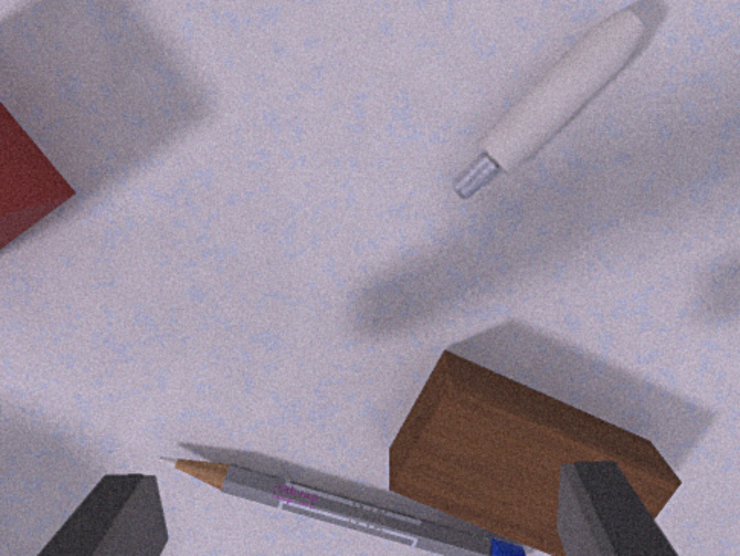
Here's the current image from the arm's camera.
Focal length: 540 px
Input: In the wrist view, how should the gripper be shifted to sit in line with the plug at (553, 100)? A rough figure will do.
Output: 0.04 meters to the right and 0.07 meters up.
Input: Determine if the end effector, advanced 0.02 meters along its pointing direction, would still be short of the pencil at (342, 510). Reply YES or NO.
Output: YES
Input: whats the distance gripper tips -> the block at (510, 452)
A rough figure will do.
Output: Roughly 0.05 meters.
Input: What left-right and up-down translation of the end effector aligns it with the pencil at (342, 510), leaving depth alone? A rough figure will do.
Output: Roughly 0.01 meters to the left and 0.04 meters down.
Input: Give the straight-line distance between point (626, 274) and the tool tip. A rough figure will do.
Output: 0.09 meters, roughly.
